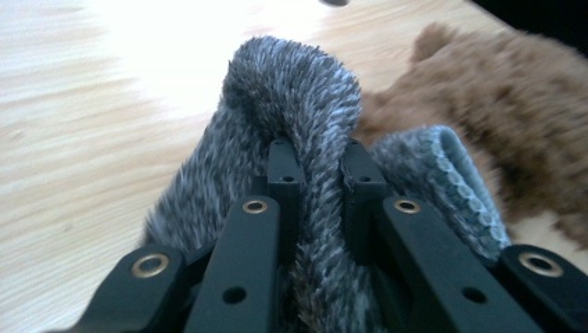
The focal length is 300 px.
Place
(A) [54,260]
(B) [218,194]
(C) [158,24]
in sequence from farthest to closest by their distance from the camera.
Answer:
1. (C) [158,24]
2. (A) [54,260]
3. (B) [218,194]

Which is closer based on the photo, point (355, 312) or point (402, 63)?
point (355, 312)

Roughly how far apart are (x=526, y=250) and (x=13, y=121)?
314mm

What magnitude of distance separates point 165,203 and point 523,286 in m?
0.115

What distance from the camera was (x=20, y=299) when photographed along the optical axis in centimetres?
16.4

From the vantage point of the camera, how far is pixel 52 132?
0.745 feet

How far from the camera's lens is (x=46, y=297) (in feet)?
0.544

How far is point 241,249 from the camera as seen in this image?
0.062 m

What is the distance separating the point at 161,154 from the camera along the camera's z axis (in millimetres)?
232

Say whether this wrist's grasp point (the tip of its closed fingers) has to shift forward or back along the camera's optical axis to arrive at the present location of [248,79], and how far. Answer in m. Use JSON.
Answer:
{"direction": "forward", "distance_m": 0.023}

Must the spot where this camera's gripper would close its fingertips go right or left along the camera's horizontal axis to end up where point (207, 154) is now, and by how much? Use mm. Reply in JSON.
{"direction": "left", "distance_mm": 42}

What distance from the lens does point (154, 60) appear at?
0.294 meters

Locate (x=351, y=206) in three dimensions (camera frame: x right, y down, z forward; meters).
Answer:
(0.016, 0.011, 0.083)

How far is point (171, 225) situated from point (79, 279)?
0.346ft

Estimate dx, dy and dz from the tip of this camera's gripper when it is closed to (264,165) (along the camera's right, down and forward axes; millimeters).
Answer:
(-17, 4, 16)

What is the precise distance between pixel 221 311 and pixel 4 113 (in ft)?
0.940

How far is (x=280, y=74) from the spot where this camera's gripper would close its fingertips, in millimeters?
35

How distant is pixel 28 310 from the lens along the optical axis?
161mm

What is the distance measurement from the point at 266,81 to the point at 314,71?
0.021 m

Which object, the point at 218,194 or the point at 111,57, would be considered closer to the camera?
the point at 218,194

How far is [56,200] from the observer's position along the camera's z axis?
0.198 m

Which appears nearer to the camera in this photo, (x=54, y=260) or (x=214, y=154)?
(x=214, y=154)

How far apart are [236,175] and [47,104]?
0.719 feet

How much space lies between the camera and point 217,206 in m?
0.118

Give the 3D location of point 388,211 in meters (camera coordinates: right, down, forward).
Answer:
(0.023, 0.011, 0.074)

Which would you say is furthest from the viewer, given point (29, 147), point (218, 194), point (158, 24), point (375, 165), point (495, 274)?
point (158, 24)

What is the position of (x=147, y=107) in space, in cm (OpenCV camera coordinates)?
(-12.6, -5.1, 25.7)
